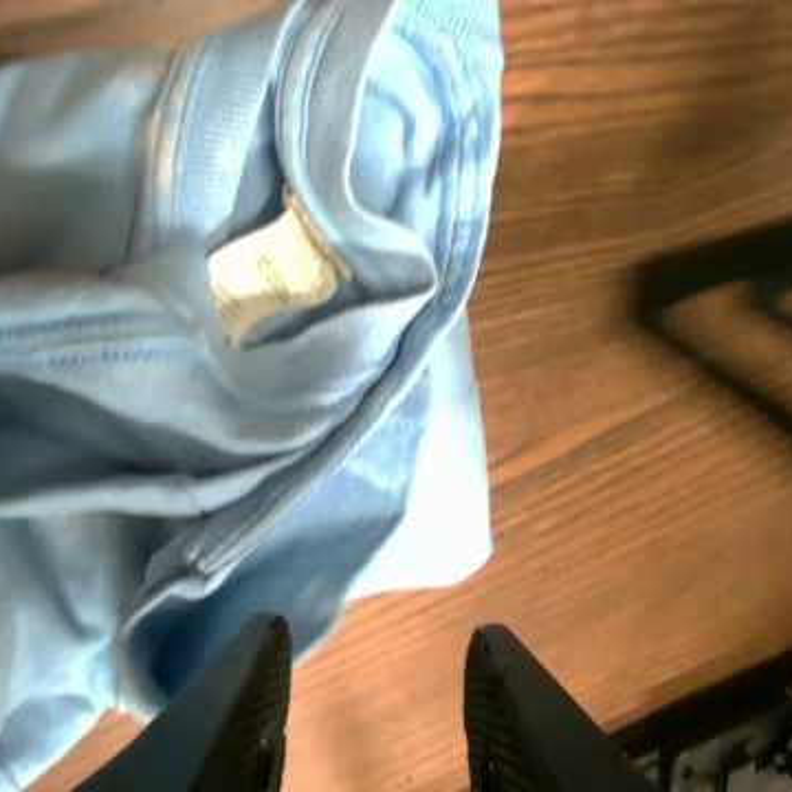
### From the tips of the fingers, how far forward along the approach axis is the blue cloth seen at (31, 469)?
6.8 centimeters

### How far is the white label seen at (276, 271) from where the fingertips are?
11.3 centimeters

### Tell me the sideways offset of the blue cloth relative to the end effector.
left 8.0 centimeters

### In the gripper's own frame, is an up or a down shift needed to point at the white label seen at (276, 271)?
up

